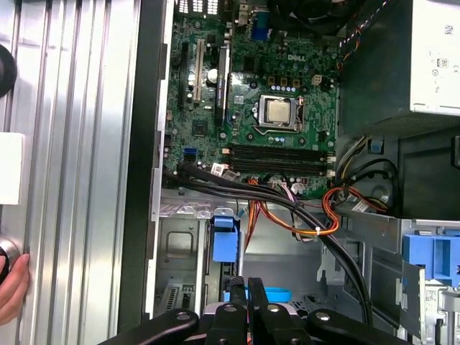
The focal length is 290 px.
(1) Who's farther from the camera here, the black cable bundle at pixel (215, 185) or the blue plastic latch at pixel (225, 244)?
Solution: It would be the black cable bundle.
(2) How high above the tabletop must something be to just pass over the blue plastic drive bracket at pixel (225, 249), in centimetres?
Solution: Its top is 16.2 cm up.
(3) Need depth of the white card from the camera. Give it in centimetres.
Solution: Maybe 38.2 cm.
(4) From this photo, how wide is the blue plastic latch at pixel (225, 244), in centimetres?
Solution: The blue plastic latch at pixel (225, 244): about 2.0 cm.
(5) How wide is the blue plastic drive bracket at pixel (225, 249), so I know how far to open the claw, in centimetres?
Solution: 2.1 cm, roughly.
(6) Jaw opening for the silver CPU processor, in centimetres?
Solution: The silver CPU processor: about 5.5 cm.
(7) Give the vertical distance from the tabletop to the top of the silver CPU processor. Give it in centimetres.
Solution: It reaches 2.0 cm.
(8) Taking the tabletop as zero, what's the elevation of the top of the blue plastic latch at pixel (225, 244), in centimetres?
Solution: Its top is 15.8 cm up.
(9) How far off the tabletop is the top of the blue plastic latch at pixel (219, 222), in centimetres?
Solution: Its top is 16.2 cm up.
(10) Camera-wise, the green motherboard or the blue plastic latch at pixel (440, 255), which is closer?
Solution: It looks like the blue plastic latch is nearer.
